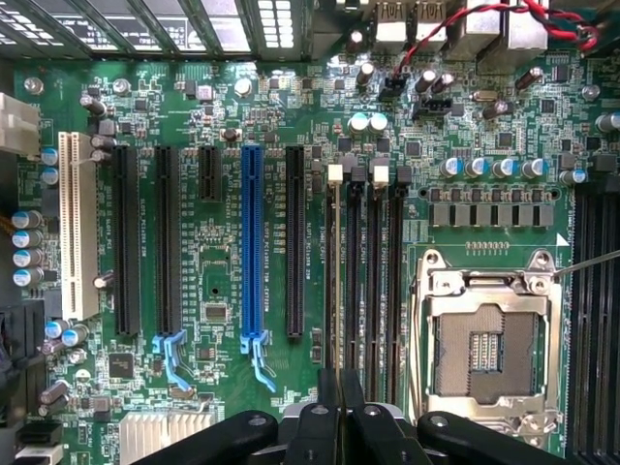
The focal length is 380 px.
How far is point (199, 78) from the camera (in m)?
0.18
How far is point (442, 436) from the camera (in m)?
0.09
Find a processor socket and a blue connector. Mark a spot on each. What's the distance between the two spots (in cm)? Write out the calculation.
Processor socket: pixel (487, 325), depth ≈ 19.0 cm
Blue connector: pixel (253, 334), depth ≈ 18.2 cm
Offset across the image ≈ 11.6 cm
Depth offset = 19.0 - 18.2 = 0.8 cm
Total distance = √(offset across the image² + depth offset²) = √(11.6² + 0.8²) = 11.6 cm
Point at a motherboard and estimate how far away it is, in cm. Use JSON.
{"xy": [233, 230], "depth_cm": 18.9}
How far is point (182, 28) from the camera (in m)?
0.17
